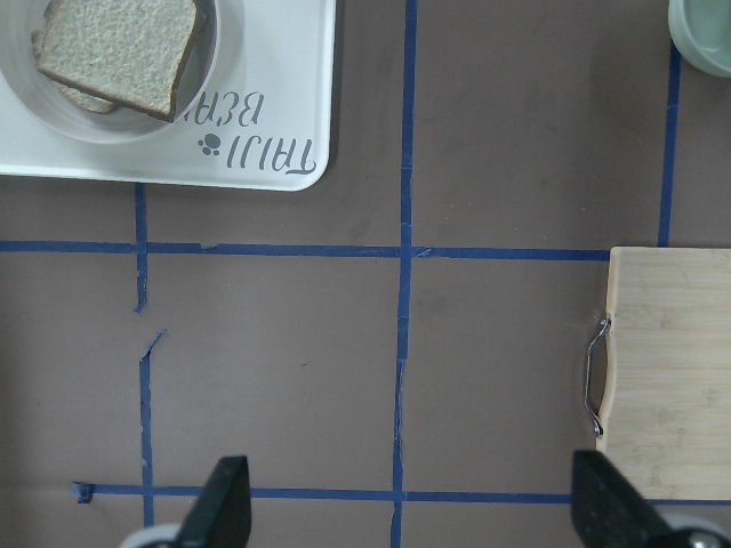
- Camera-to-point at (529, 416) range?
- 0.506 m
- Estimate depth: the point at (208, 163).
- 0.479 m
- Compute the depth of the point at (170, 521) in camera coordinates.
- 0.519 m
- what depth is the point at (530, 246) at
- 0.488 m
